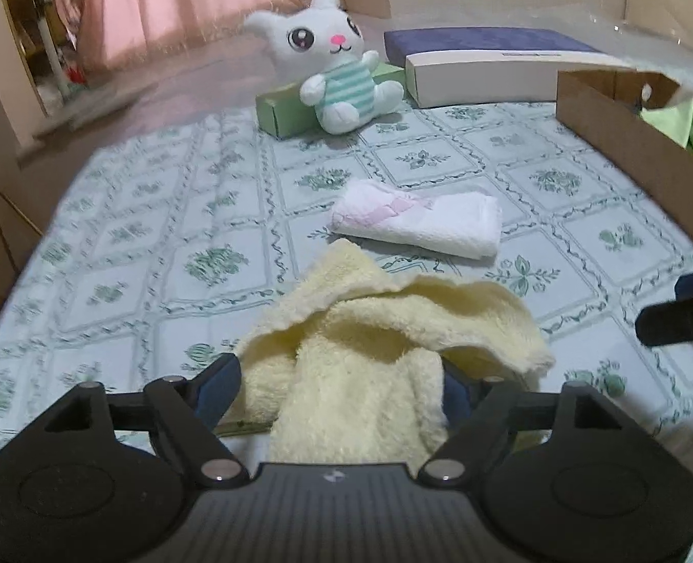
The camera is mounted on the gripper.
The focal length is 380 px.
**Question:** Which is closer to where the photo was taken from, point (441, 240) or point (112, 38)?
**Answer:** point (441, 240)

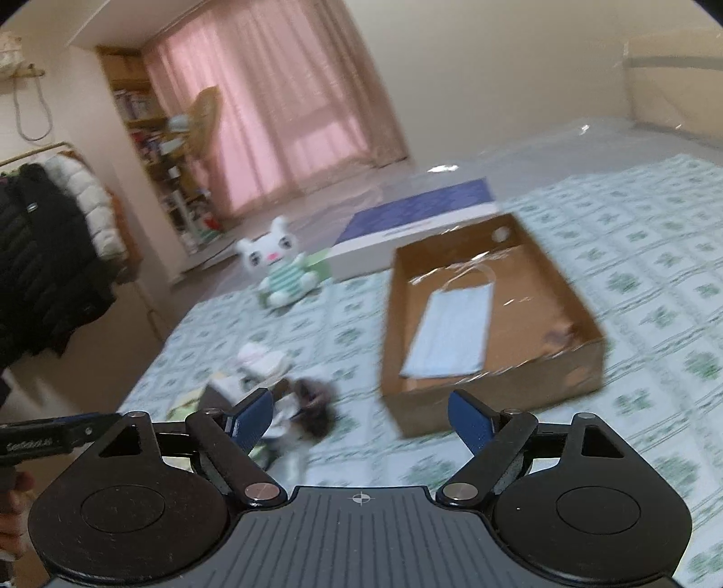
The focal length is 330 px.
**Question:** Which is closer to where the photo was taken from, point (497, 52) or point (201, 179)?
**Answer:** point (497, 52)

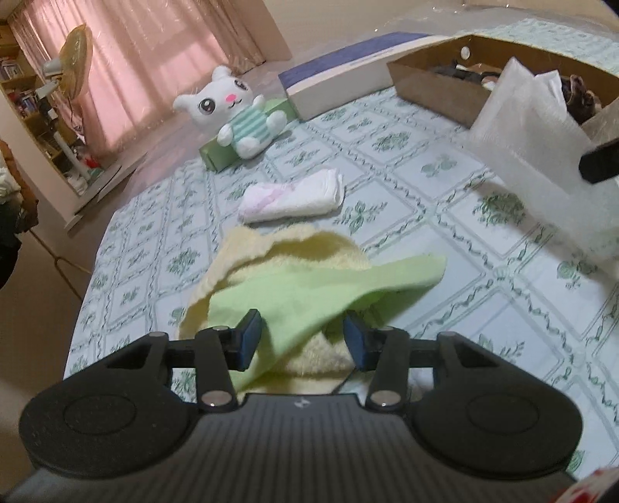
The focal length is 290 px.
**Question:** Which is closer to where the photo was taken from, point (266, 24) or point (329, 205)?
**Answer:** point (329, 205)

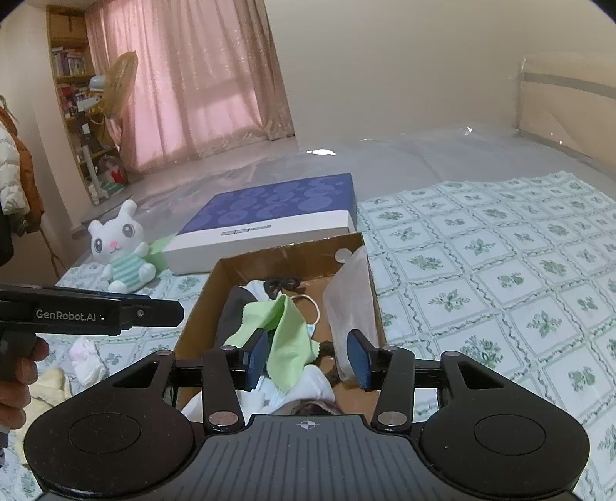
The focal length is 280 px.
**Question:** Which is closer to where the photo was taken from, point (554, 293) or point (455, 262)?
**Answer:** point (554, 293)

